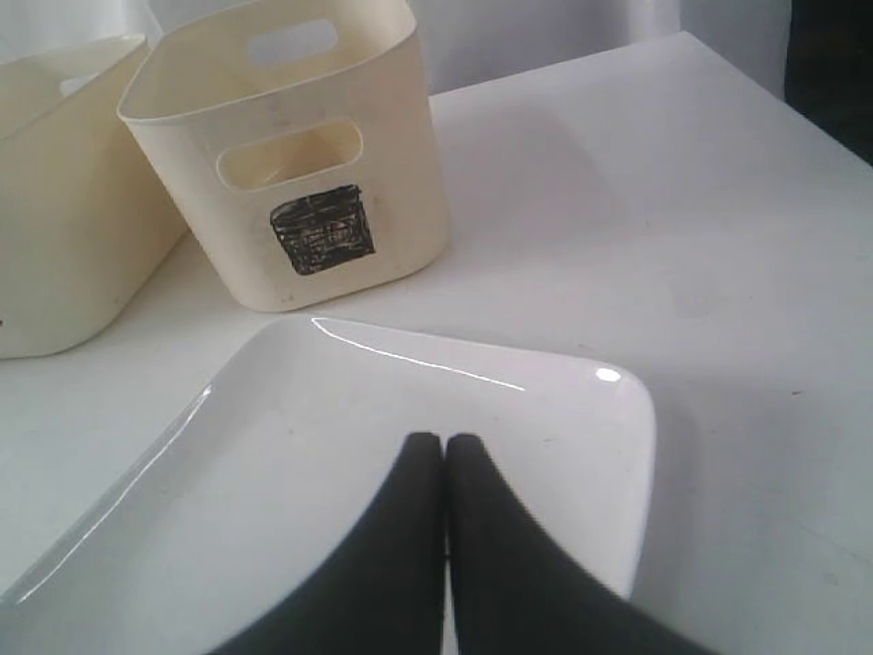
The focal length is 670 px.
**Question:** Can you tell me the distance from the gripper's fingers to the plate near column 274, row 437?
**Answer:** That's about 26.7 cm.

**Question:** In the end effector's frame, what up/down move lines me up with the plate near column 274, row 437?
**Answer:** It's 12.7 cm down in the gripper's frame.

